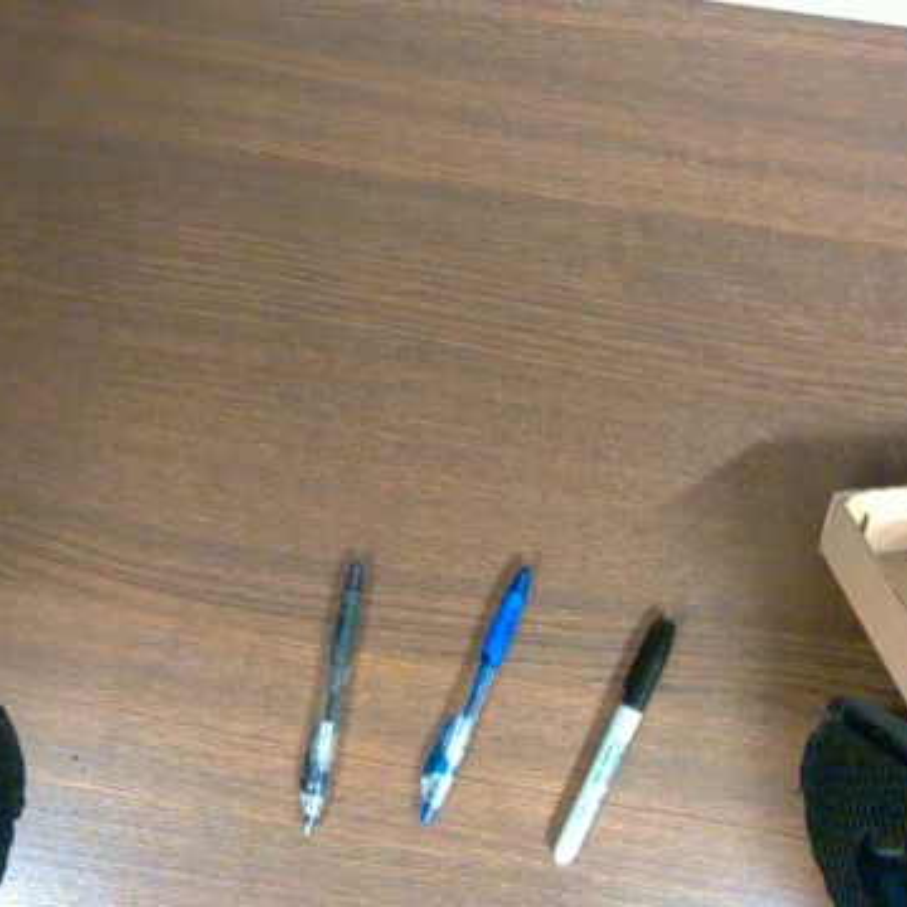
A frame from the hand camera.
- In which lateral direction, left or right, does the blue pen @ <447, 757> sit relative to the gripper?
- right
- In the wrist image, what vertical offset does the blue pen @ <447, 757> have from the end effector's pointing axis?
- 10.2 inches down
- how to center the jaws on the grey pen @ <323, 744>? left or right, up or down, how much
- 2.1 inches to the left; 10.1 inches down
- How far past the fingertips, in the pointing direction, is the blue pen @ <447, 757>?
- 9.7 inches
